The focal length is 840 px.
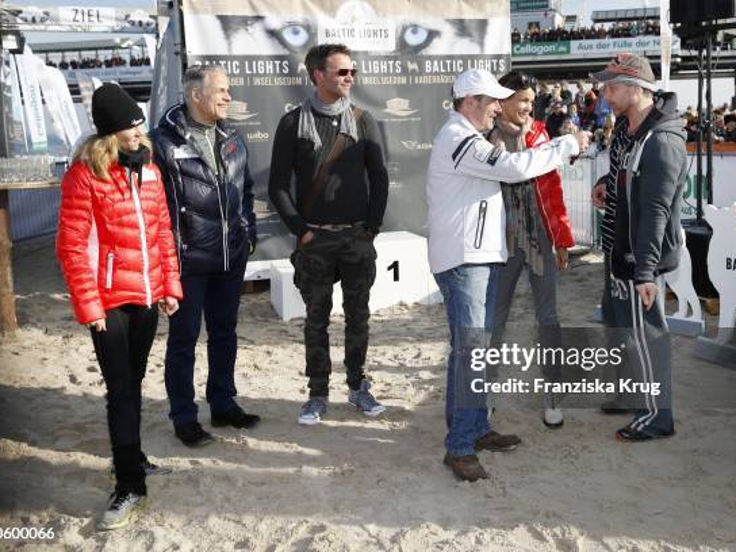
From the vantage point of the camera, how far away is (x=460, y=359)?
3859mm

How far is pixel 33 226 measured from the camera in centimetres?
1353

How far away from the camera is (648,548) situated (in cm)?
323

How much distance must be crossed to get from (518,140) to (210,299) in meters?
1.85

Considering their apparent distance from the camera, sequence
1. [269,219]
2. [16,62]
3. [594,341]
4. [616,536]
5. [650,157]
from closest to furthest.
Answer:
[616,536], [650,157], [594,341], [269,219], [16,62]

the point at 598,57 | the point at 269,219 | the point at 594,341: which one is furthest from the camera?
the point at 598,57

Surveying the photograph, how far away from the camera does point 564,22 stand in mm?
49709

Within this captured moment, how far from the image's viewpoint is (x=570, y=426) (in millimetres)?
4656

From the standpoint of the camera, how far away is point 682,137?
4.07m

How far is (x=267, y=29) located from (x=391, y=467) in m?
5.06

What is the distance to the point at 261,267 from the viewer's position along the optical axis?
8282 millimetres

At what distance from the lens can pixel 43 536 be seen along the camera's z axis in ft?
11.5

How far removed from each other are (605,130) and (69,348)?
9.22 meters

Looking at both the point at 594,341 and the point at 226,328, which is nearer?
the point at 226,328

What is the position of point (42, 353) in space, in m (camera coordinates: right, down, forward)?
(-2.49, 0.60, 6.44)

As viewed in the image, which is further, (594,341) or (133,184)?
(594,341)

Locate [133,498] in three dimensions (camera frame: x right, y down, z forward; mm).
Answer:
(-1024, 971, 3670)

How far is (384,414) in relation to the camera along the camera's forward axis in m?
4.93

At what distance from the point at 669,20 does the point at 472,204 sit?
576 centimetres

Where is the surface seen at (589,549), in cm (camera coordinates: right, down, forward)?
(86, 106, 324)

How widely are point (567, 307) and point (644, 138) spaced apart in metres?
3.57

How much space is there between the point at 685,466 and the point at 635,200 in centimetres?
131

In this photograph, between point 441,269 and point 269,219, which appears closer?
point 441,269
